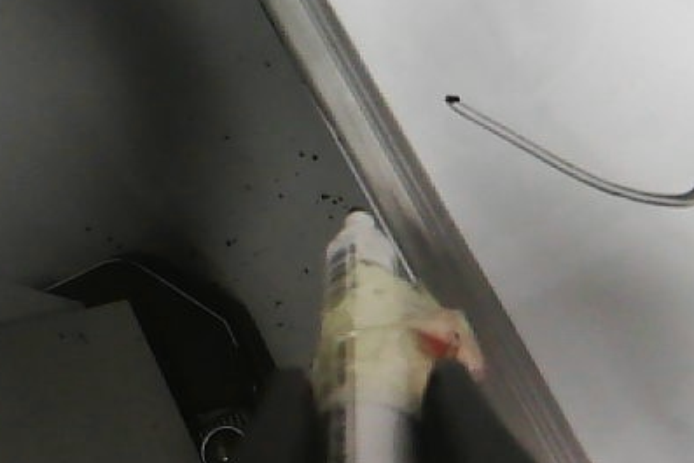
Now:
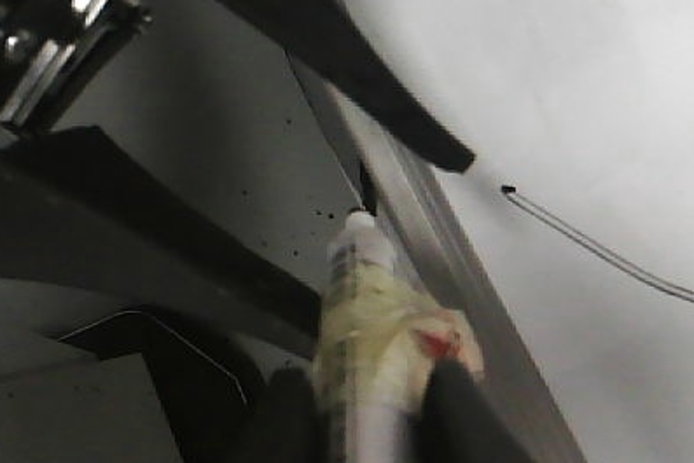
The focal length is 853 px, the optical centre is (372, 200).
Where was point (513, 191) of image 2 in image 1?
[457, 101]
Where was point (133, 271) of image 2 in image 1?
moved
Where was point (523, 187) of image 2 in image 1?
[467, 96]
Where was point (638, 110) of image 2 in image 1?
[577, 7]
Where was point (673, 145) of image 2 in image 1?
[613, 41]
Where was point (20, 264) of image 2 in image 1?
moved
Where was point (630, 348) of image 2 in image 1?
[576, 252]
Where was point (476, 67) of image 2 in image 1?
out of view
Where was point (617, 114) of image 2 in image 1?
[557, 12]
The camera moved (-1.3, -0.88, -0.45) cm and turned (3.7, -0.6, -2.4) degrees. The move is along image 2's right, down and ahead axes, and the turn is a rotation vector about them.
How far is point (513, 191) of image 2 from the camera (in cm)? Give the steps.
Same point in image 1: (457, 101)
Lens distortion: small
With the camera's turn undone = (457, 101) rotated by (-3.7, 0.6, 2.4) degrees = (468, 160)
Parallax in x = 468 - 513 = -45 px
Pixels from centre = 468 - 372 = 96 px
Depth = (focal length * move right - pixels from centre * move ahead) / parallax = (853 * (-1.3) - 96 * (-0.45)) / (-45) = (-1108.9 - (-43.2)) / (-45) = -1065.7 / (-45) = 23.7 cm
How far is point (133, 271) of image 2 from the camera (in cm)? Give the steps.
Same point in image 1: it moved, so can't triangulate
Estimated depth ≈ 16.2 cm
